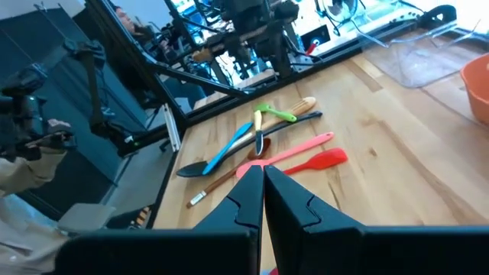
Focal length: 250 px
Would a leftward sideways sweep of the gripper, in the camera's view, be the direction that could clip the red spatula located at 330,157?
No.
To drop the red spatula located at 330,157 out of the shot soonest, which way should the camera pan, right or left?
Left.
